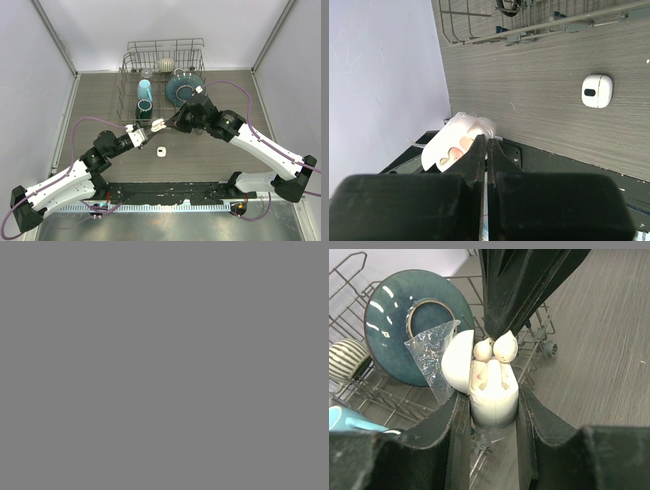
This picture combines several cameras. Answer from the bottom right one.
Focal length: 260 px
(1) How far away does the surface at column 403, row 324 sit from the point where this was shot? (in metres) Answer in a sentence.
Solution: The estimated depth of the surface at column 403, row 324 from the camera is 0.410 metres.
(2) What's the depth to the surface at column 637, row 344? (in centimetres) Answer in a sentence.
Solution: In camera coordinates, the surface at column 637, row 344 has a depth of 42.5 centimetres.
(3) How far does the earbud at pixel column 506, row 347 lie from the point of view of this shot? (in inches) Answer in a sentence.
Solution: The earbud at pixel column 506, row 347 is at a depth of 5.9 inches.
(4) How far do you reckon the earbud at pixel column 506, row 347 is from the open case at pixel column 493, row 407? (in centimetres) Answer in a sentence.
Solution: The straight-line distance between the earbud at pixel column 506, row 347 and the open case at pixel column 493, row 407 is 4.7 centimetres.
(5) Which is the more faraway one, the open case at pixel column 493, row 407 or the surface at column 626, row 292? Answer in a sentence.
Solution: Of the open case at pixel column 493, row 407 and the surface at column 626, row 292, the more distant from the viewpoint is the surface at column 626, row 292.
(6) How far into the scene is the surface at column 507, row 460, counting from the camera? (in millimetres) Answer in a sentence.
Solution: From where the picture was taken, the surface at column 507, row 460 is about 391 millimetres away.
